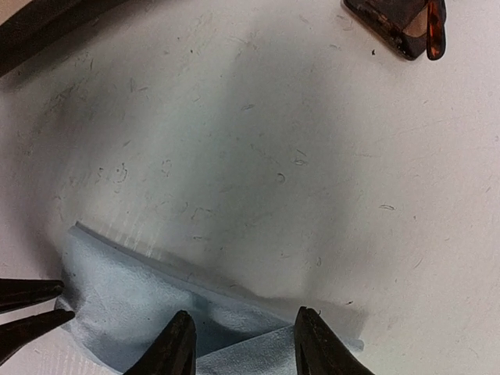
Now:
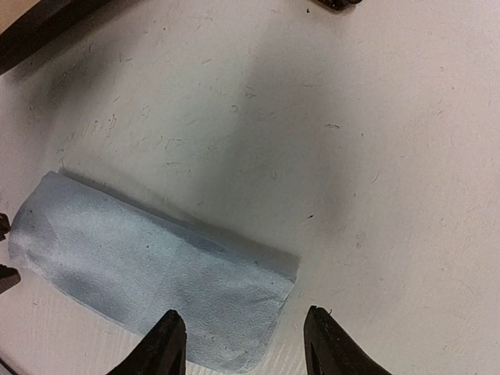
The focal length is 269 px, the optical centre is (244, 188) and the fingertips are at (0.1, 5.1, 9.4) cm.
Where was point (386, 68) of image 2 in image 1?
[448, 137]
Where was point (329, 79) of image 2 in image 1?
[389, 149]
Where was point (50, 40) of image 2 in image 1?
[46, 46]
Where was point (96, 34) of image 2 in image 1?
[100, 46]
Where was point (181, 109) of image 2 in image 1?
[213, 171]
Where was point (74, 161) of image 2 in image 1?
[75, 214]
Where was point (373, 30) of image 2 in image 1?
[440, 86]
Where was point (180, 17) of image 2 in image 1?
[212, 37]
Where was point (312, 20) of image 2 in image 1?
[376, 66]
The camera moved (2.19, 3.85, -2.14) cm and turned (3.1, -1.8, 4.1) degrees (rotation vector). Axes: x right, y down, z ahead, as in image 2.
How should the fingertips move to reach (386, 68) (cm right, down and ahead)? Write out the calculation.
Same point in image 1: (448, 137)
Lens distortion: too large to triangulate
Depth ≈ 12.0 cm
Right of the camera ≈ 7.6 cm
Down from the camera ≈ -6.4 cm
From the fingertips = (right, down, depth) − fingertips = (7.6, -6.4, 12.0) − (0.1, 5.1, 9.4) = (7.5, -11.5, 2.6) cm
Between the fingers? no
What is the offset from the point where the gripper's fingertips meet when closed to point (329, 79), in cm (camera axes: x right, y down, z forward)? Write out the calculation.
Same point in image 1: (389, 149)
Lens distortion: too large to triangulate
Depth ≈ 12.2 cm
Right of the camera ≈ 4.2 cm
Down from the camera ≈ -5.4 cm
From the fingertips = (right, down, depth) − fingertips = (4.2, -5.4, 12.2) − (0.1, 5.1, 9.4) = (4.1, -10.5, 2.8) cm
Between the fingers? no
